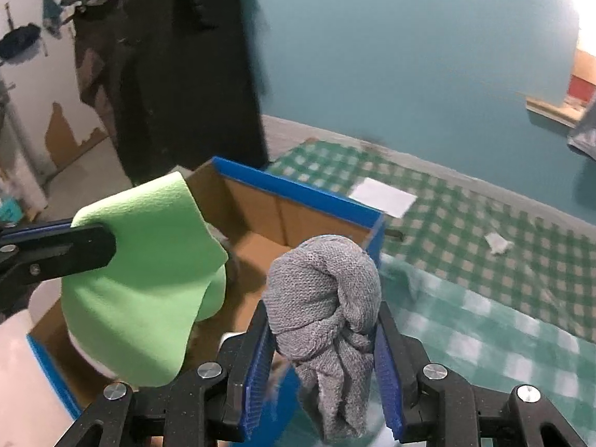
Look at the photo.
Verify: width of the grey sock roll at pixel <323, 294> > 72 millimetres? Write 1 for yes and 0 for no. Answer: 0
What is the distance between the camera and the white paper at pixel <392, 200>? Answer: approx. 97.2 centimetres
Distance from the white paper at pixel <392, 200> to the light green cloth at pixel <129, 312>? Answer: approx. 90.4 centimetres
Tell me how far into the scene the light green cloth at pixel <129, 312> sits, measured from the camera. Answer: approx. 13.3 centimetres
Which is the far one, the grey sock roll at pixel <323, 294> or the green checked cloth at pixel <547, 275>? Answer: the green checked cloth
